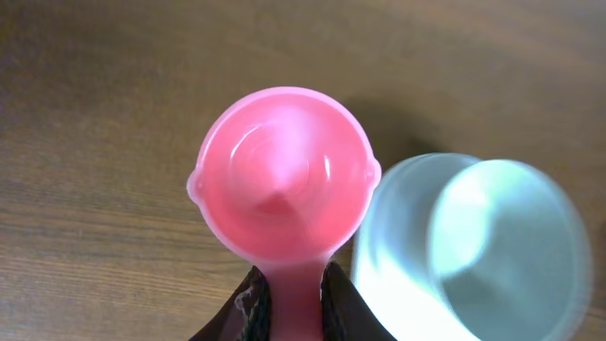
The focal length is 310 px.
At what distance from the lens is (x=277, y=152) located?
94mm

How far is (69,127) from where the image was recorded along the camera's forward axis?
0.222 metres

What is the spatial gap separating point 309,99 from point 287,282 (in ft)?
0.168

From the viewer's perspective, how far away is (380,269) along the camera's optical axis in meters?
0.228

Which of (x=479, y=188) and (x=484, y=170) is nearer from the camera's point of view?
(x=484, y=170)

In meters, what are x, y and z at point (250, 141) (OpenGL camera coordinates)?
(-0.016, 0.009, -0.092)

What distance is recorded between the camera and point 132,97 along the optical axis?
236 millimetres

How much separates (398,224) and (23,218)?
0.850 feet

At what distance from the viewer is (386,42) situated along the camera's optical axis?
1.008ft

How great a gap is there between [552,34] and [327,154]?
1.439ft

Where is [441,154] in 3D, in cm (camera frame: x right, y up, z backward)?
(11.4, 1.3, -25.4)

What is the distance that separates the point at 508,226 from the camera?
0.239 metres

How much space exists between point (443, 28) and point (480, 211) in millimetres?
205

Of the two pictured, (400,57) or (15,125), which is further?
(400,57)

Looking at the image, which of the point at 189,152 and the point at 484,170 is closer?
the point at 484,170

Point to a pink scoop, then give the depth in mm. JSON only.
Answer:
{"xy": [283, 175], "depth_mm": 95}

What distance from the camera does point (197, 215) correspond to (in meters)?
0.233

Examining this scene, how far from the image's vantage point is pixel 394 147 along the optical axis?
0.287 m
